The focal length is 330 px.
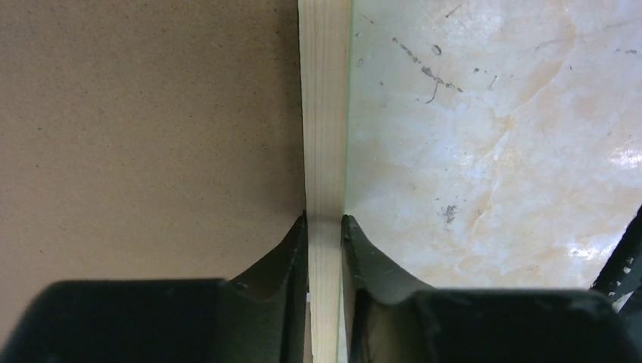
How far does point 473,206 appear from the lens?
148 mm

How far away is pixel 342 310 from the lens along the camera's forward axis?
177 millimetres

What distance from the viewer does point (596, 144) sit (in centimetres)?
12.5

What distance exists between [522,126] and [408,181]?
49mm

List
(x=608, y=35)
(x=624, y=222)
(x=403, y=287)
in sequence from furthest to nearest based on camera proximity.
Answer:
(x=624, y=222)
(x=608, y=35)
(x=403, y=287)

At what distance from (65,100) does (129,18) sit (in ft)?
0.16

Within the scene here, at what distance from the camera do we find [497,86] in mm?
118

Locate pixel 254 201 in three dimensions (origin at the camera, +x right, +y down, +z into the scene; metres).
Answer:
(-0.032, 0.009, 0.147)

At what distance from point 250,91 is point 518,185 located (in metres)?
0.12

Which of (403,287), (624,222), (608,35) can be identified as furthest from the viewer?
(624,222)

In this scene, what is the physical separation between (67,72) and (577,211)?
21.7 centimetres

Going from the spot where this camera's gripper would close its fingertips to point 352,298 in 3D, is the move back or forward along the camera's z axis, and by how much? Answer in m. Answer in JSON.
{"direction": "back", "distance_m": 0.059}

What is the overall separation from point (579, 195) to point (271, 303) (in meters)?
0.15

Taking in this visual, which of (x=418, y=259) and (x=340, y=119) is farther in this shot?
(x=418, y=259)

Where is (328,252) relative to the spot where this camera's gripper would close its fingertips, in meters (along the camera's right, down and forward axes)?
(0.001, 0.014, 0.004)

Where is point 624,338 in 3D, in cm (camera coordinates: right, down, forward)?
(2.8, 1.5, 3.0)

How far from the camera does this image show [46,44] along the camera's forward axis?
11.8 centimetres

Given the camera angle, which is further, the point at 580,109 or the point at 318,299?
the point at 318,299

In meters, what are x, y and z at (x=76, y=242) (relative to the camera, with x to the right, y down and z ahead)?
(-0.138, 0.034, 0.179)

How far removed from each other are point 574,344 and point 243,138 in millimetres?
118

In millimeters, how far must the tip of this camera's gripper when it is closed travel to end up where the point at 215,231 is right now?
56

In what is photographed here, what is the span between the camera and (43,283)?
206mm

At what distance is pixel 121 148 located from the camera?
0.14 m

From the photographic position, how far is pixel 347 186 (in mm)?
150

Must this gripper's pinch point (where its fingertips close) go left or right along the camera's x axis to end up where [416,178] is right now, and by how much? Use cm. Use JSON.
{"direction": "right", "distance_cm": 3.9}

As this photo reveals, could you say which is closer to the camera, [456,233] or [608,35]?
[608,35]

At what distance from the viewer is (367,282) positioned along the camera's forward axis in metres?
0.07
